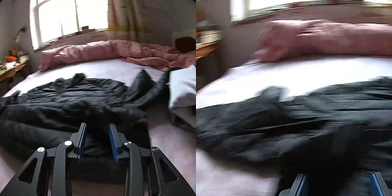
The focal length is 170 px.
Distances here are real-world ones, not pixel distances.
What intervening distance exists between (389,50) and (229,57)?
1275 millimetres

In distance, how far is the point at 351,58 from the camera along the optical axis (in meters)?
0.840

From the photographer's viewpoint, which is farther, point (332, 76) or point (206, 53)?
point (206, 53)

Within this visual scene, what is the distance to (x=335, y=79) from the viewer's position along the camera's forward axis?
53.7cm

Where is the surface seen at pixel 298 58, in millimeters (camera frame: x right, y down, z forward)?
(20, -224, 929)

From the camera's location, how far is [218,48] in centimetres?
134.5

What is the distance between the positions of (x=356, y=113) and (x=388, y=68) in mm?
481

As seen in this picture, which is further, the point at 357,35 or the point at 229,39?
the point at 229,39

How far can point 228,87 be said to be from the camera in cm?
65.5

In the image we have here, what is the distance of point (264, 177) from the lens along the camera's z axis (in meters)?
0.203

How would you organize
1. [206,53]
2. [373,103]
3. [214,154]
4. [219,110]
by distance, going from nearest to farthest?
[214,154], [373,103], [219,110], [206,53]

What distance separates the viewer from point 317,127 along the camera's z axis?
25.5 centimetres

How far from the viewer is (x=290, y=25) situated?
886 mm

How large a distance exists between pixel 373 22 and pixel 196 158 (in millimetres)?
1317

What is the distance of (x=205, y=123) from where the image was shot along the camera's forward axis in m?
0.346

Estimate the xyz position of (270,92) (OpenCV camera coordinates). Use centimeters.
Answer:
(-5.1, -1.4, 36.1)

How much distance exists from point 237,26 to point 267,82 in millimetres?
1004

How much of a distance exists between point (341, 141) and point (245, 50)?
1.376 meters

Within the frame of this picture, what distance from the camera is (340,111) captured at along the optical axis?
312mm

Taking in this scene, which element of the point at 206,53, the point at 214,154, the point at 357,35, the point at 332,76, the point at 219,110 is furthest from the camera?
the point at 206,53

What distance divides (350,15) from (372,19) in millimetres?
166

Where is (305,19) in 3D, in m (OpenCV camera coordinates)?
(0.056, -0.614, 1.200)

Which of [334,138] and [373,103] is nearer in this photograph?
[334,138]
